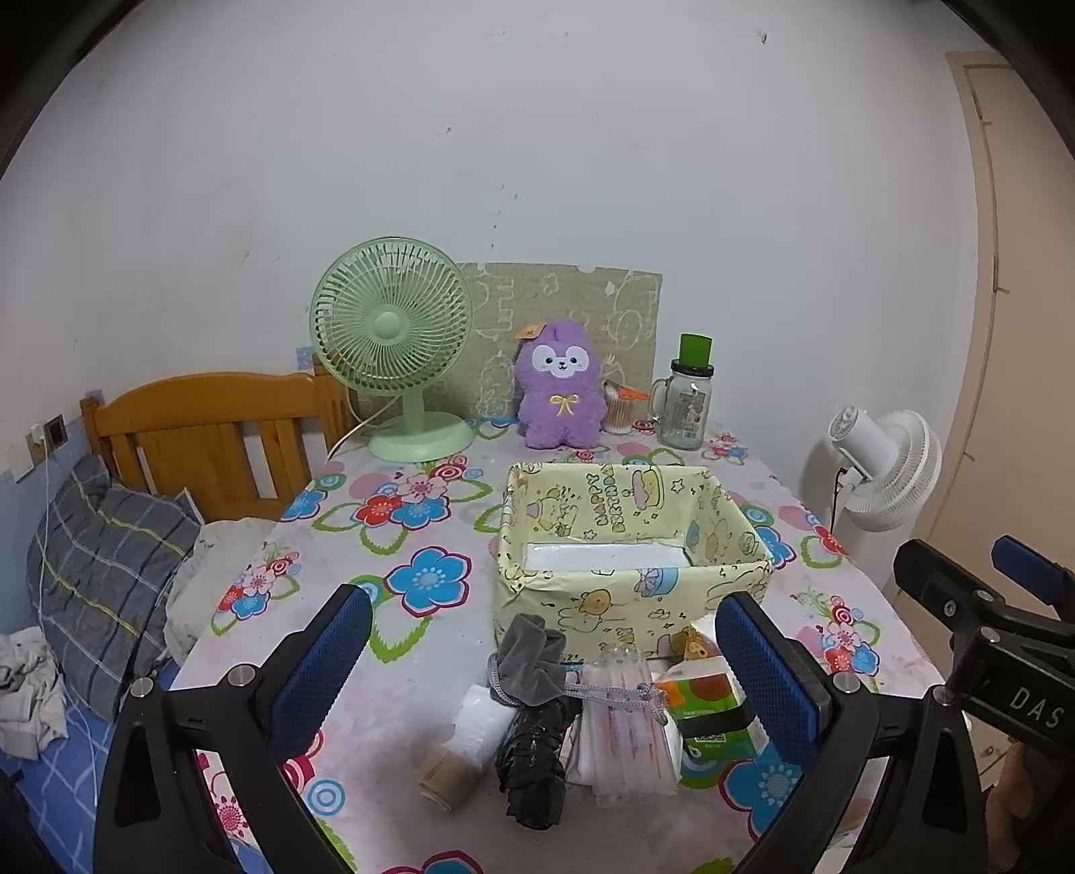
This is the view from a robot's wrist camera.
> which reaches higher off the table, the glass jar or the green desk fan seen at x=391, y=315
the green desk fan
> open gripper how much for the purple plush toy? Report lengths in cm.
approximately 11.7 centimetres
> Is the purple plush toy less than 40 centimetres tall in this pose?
yes
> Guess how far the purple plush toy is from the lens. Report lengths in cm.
approximately 63.5 centimetres
